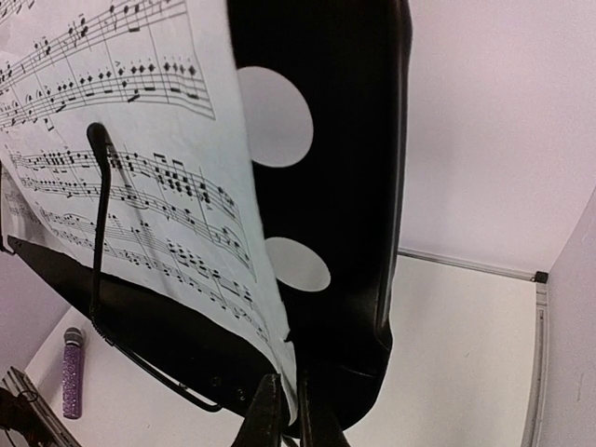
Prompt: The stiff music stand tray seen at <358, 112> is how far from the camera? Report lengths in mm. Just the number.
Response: 52

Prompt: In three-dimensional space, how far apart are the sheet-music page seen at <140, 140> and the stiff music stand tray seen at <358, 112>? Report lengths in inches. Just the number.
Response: 2.3

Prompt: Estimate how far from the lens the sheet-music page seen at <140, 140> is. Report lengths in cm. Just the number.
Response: 7.9

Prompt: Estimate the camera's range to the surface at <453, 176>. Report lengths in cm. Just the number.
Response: 52.4

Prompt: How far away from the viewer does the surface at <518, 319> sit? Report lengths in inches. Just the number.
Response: 20.0

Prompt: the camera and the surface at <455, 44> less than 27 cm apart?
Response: No.

